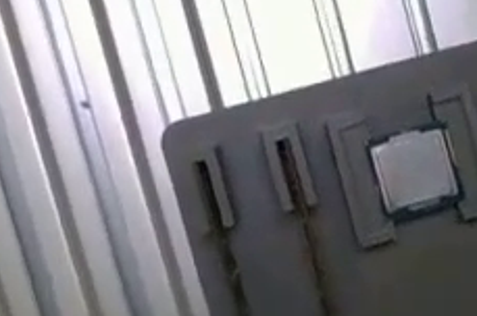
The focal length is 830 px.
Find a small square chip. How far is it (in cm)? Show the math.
Location: (417, 169)
Edges: (405, 131), (425, 210)
Span in the image = √((425 − 405)² + (210 − 131)²) = 81 px
Actual span ≈ 3.6 cm
Depth = focal length × actual span / span in the image = 830 × 3.6 / 81 = 36.9 cm
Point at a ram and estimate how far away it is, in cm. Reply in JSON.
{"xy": [325, 310], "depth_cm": 37.2}
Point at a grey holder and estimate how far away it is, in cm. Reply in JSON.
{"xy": [461, 310], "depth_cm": 37.5}
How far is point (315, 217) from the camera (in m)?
0.368
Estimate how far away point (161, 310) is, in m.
0.378
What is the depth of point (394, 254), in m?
0.372
